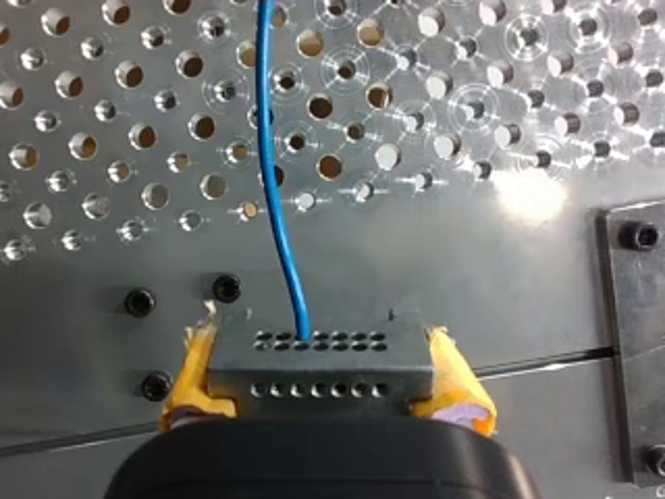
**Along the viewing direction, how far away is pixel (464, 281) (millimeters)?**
approx. 218 mm

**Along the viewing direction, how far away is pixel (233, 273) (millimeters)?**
approx. 214 mm

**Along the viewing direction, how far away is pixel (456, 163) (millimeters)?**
approx. 213 mm

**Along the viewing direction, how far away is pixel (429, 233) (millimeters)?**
approx. 215 mm

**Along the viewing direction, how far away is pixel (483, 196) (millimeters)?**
approx. 215 mm

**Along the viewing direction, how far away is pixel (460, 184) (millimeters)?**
approx. 214 mm

